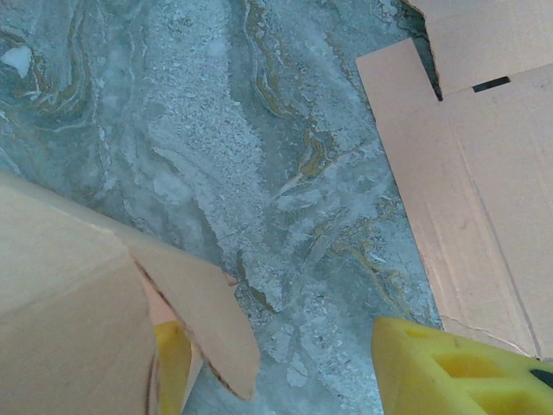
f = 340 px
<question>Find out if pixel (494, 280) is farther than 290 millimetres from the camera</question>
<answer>no</answer>
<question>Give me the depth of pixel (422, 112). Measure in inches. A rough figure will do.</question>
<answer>8 inches</answer>
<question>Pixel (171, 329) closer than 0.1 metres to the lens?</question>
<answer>yes</answer>
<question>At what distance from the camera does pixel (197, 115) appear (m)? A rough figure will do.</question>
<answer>0.20 metres</answer>
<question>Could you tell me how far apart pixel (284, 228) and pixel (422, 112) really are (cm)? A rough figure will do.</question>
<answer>10 centimetres</answer>
